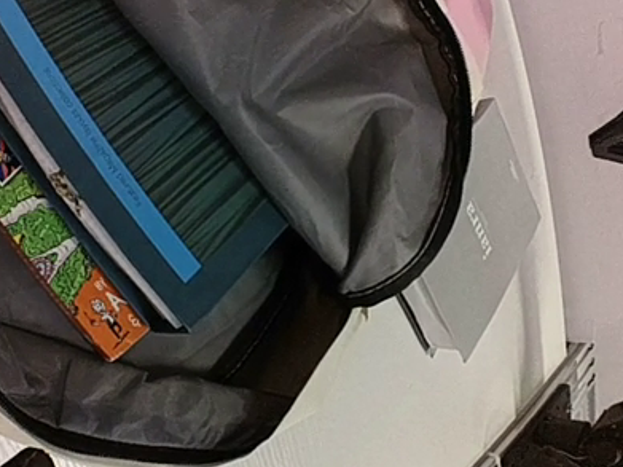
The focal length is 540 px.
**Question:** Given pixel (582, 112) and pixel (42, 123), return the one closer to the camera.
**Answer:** pixel (42, 123)

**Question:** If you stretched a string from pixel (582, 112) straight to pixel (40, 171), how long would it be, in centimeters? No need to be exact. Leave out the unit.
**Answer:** 69

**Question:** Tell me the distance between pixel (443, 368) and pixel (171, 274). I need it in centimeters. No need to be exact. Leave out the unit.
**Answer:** 37

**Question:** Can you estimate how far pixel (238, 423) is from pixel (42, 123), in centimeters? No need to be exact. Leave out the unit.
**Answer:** 18

